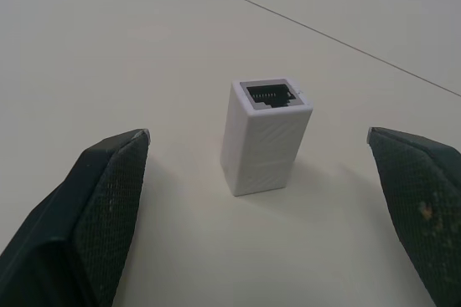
What's the actual width across the white coupler?
The width of the white coupler is 2.4cm.
Distance of the white coupler from the lens?
In this image, the depth of the white coupler is roughly 9.5cm.
